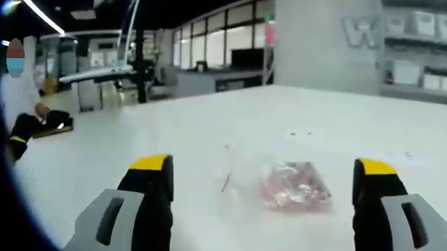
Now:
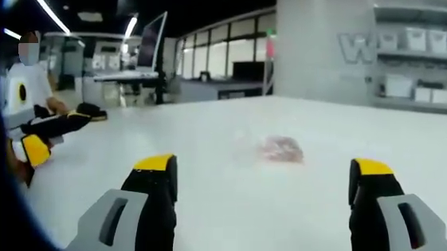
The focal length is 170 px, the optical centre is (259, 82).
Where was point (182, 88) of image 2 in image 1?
[179, 80]
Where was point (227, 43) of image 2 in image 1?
[225, 31]
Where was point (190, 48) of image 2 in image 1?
[187, 38]
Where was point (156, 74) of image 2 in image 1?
[131, 69]
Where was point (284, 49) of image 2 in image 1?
[285, 34]
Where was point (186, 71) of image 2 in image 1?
[183, 61]
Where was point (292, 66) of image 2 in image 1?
[294, 52]
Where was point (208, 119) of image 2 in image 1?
[190, 123]
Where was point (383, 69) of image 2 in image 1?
[390, 55]
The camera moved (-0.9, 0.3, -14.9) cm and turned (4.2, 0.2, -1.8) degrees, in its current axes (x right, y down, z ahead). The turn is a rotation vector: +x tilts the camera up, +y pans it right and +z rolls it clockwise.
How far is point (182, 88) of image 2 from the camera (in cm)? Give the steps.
Same point in image 1: (179, 80)
Lens distortion: too large to triangulate
Depth ≈ 280.8 cm
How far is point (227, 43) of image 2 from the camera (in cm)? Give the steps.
Same point in image 1: (225, 31)
Lens distortion: small
Without the rotation = (225, 31) rotated by (-4.2, -0.2, 1.8) degrees = (226, 43)
Disparity in x = 226 − 227 = -1 px, too small to triangulate
Depth ≈ 457.9 cm
